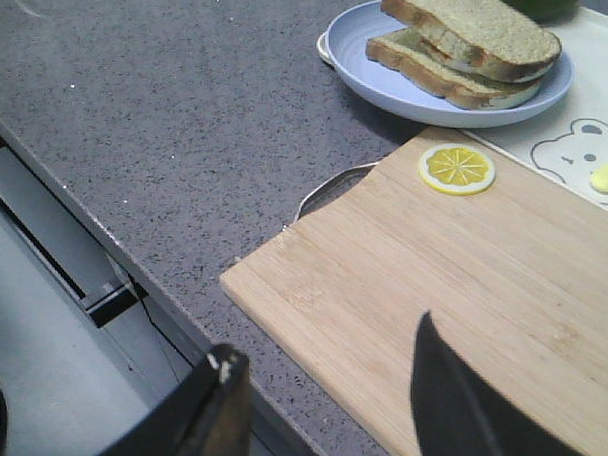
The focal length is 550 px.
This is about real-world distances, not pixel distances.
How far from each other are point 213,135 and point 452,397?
436 millimetres

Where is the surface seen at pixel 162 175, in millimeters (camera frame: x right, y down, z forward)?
(-118, -44, 462)

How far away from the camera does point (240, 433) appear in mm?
105

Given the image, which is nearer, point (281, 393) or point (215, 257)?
point (281, 393)

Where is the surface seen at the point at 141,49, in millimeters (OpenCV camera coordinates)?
(-172, -190, 595)

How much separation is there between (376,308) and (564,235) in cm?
14.7

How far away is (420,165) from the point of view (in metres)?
0.43

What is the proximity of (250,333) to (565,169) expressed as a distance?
0.29m

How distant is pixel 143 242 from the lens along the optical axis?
1.357 ft

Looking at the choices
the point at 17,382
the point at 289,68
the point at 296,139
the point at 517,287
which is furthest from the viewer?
the point at 17,382

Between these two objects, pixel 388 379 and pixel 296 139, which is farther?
pixel 296 139

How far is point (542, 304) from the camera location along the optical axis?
346mm

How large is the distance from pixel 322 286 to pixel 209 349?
0.09 m

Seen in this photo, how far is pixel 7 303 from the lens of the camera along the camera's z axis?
4.787 feet

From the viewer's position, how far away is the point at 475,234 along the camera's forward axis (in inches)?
15.19

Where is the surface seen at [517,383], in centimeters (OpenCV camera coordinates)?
(12.1, 8.8, 31.2)

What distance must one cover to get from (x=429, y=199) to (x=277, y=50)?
0.27 m

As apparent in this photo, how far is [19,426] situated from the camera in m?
1.24

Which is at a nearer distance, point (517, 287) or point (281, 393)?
point (281, 393)

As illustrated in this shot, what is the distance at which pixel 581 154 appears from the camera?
1.503 feet

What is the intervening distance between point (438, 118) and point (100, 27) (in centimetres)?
41.0

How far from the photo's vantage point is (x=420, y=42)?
1.674 ft

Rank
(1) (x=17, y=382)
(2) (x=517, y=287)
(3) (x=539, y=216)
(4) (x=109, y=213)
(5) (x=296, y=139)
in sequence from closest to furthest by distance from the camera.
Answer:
(2) (x=517, y=287)
(3) (x=539, y=216)
(4) (x=109, y=213)
(5) (x=296, y=139)
(1) (x=17, y=382)
